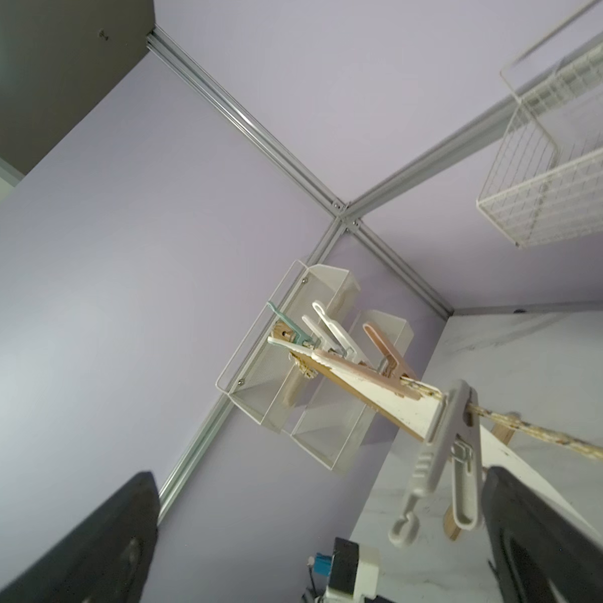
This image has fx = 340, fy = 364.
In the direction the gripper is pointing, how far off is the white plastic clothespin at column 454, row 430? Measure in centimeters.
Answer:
5.3 cm from the fingertips.
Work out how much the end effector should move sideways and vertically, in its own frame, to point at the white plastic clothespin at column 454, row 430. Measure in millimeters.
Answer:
It's 64 mm right and 36 mm down in the gripper's frame.
